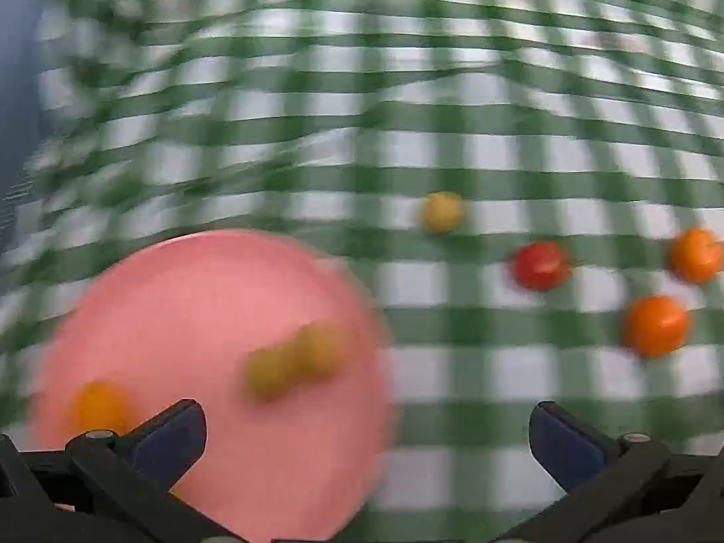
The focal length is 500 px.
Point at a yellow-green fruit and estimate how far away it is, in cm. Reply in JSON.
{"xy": [442, 211], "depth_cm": 31.7}
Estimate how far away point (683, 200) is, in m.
0.330
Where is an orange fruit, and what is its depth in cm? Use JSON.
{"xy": [98, 408], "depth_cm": 22.7}
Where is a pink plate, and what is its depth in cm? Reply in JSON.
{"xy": [224, 306], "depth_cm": 28.5}
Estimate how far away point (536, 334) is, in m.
0.283
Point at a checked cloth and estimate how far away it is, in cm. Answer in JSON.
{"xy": [451, 39], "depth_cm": 42.5}
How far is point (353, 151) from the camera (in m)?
0.359
